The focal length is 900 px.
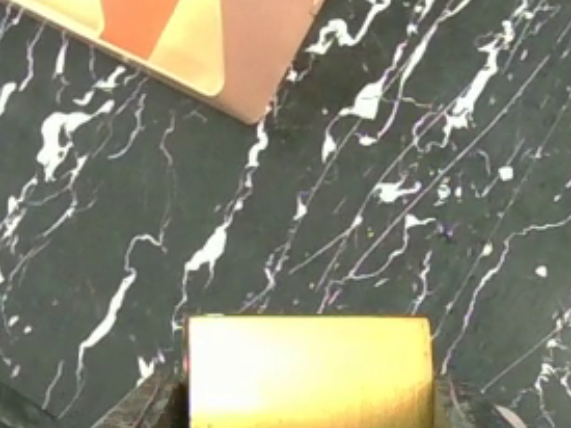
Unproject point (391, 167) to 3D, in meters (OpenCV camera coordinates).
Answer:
(0.052, -0.022, 0.434)

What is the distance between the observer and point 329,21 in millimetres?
469

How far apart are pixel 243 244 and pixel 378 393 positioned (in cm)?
32.1

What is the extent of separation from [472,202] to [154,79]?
0.643 ft

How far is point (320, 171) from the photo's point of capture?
1.476ft

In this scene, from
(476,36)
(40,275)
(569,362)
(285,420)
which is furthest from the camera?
(40,275)

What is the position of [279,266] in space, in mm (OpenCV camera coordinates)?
(-2, 27, 447)

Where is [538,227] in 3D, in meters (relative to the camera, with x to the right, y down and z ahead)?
(0.114, 0.006, 0.396)

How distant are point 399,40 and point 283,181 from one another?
0.09 metres

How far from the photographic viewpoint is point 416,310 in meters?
0.41

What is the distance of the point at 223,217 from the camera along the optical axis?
0.47 m

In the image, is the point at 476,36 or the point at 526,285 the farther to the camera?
the point at 476,36

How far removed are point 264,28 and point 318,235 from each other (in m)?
0.10

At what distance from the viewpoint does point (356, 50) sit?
0.46 metres

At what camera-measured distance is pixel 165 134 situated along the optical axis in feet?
1.63

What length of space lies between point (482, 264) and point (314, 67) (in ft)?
0.45

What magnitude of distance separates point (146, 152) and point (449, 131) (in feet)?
0.56

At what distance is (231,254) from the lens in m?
0.46

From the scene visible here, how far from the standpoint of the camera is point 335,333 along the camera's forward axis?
0.14 metres

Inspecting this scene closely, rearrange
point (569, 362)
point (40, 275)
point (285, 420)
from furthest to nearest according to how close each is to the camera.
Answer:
point (40, 275) → point (569, 362) → point (285, 420)

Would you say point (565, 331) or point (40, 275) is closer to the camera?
point (565, 331)

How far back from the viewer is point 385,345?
143 mm

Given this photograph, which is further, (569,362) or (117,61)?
(117,61)
